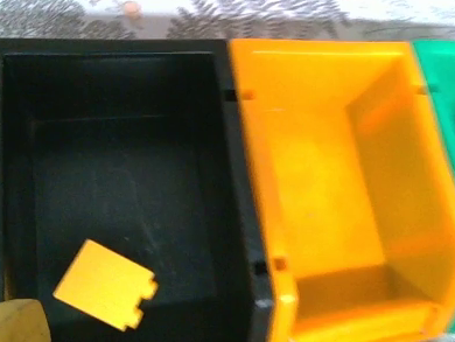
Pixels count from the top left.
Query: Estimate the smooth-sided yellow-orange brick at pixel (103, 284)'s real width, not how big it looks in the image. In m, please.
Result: 0.039
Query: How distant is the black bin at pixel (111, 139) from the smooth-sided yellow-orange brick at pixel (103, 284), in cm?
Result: 9.6
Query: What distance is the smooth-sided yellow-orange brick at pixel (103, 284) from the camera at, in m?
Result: 0.230
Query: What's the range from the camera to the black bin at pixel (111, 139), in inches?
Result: 11.3
